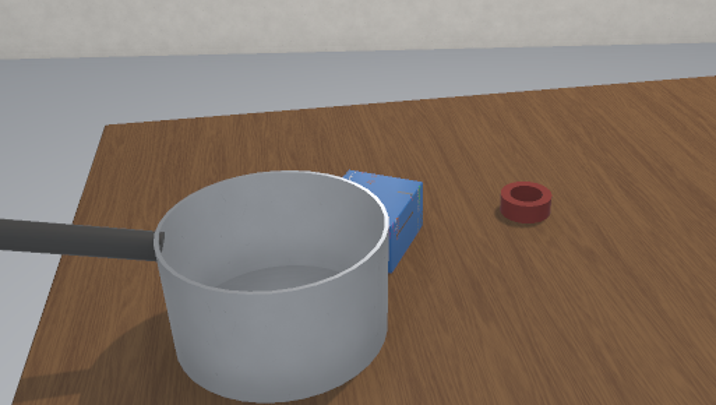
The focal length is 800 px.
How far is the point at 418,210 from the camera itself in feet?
2.44

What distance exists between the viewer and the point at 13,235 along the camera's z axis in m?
0.57

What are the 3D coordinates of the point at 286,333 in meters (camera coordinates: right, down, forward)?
(-0.047, 0.086, 0.541)

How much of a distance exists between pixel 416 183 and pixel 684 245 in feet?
0.83

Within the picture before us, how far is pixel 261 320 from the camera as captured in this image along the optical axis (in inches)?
21.03

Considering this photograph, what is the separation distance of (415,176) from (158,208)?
0.26 m

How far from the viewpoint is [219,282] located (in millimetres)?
689

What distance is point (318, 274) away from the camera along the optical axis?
697mm

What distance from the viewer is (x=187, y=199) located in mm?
634

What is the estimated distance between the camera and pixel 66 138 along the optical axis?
2621 millimetres

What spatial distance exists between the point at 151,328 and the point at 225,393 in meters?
0.11

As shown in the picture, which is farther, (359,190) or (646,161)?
(646,161)

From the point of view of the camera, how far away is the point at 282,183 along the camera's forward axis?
67.2 centimetres

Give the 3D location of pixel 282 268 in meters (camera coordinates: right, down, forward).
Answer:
(-0.065, 0.057, 0.706)

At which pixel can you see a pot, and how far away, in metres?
(244, 254), 0.694 metres

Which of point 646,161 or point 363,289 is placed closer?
point 363,289

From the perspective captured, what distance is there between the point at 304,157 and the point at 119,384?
1.219ft
